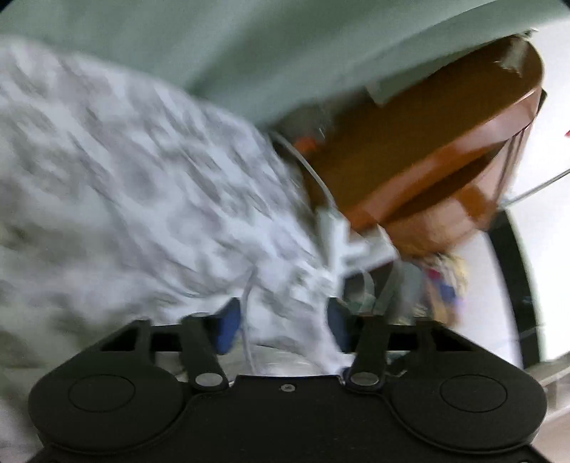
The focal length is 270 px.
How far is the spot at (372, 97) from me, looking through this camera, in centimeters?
Around 40.3 cm.
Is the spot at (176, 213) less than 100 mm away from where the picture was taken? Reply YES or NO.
NO.
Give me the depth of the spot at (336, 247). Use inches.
Around 16.5 in.
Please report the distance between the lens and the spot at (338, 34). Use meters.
Around 0.257 m.
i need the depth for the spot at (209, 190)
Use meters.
Around 0.295 m.
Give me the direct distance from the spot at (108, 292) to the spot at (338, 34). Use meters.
Around 0.369 m.
